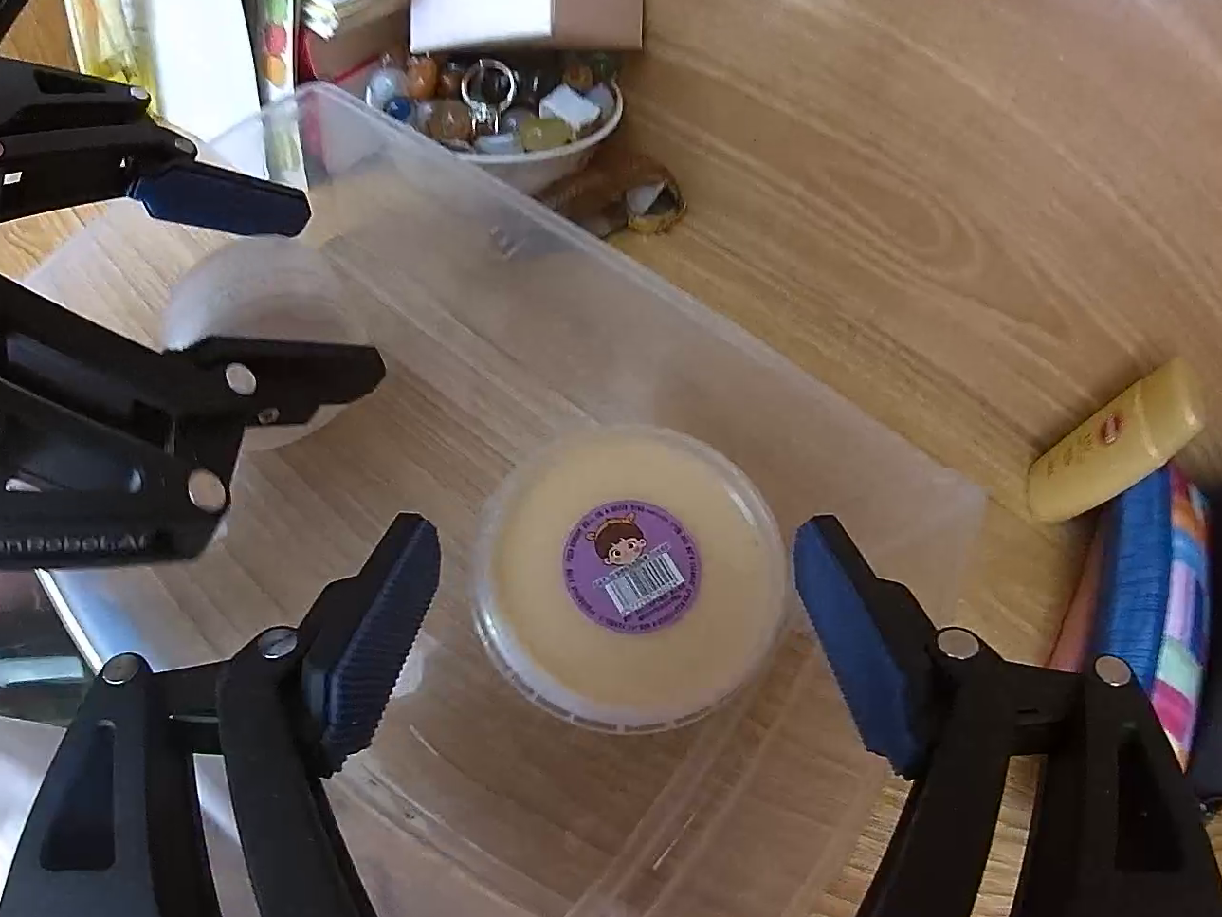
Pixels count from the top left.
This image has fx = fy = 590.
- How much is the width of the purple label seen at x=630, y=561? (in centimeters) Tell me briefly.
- 2.9 centimetres wide.
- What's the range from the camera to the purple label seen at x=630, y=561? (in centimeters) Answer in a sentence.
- It's roughly 11.8 centimetres from the lens.
